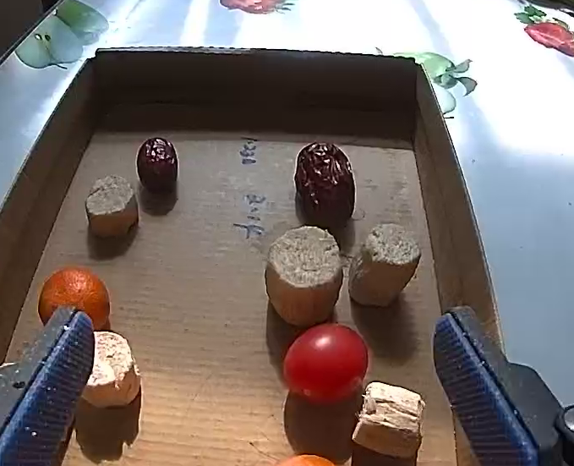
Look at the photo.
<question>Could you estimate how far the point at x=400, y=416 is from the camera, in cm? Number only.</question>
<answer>16.9</answer>
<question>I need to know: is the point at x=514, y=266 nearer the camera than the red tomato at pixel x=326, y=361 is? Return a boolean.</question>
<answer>False</answer>
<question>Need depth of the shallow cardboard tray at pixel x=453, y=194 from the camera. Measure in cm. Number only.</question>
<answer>23.0</answer>
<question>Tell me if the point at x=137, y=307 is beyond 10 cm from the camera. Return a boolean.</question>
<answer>True</answer>
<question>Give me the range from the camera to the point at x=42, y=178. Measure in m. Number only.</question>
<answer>0.240</answer>
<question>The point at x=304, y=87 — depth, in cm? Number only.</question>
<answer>29.7</answer>
